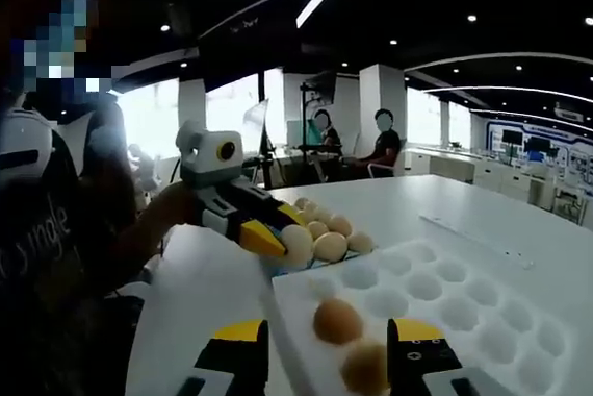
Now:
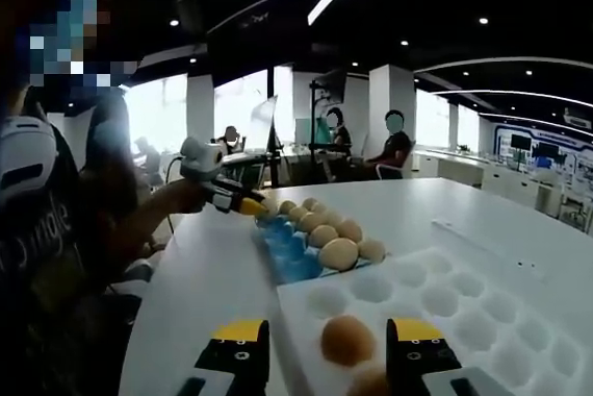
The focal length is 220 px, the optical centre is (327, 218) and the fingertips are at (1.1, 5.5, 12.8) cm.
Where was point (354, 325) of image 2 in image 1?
[343, 308]
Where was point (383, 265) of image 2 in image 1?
[371, 256]
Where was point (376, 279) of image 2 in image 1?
[364, 269]
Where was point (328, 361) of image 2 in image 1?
[320, 341]
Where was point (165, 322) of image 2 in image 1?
[168, 319]
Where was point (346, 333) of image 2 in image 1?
[336, 314]
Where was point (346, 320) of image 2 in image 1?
[336, 303]
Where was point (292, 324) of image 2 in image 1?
[288, 314]
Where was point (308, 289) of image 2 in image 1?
[301, 279]
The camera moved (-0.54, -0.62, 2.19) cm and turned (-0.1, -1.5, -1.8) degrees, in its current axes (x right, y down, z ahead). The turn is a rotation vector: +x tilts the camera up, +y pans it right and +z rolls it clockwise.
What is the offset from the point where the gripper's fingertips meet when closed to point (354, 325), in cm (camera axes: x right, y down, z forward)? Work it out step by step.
Same point in image 1: (343, 308)
Lens distortion: too large to triangulate
Depth ≈ 15.0 cm
Right of the camera ≈ 2.0 cm
Down from the camera ≈ 8.0 cm
Offset = (right, down, depth) - fingertips = (2.0, 8.0, 15.0) - (1.1, 5.5, 12.8) = (0.9, 2.5, 2.2) cm
Between the fingers? no
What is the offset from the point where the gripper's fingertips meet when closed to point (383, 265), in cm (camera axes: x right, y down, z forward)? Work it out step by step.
Same point in image 1: (371, 256)
Lens distortion: small
Without the rotation = (371, 256) rotated by (0.1, 1.5, 1.8) degrees = (376, 257)
Parallax in y = 257 - 265 = -8 px, too small to triangulate
Depth ≈ 26.0 cm
Right of the camera ≈ 6.9 cm
Down from the camera ≈ 5.7 cm
Offset = (right, down, depth) - fingertips = (6.9, 5.7, 26.0) - (1.1, 5.5, 12.8) = (5.8, 0.2, 13.2) cm
Between the fingers? no
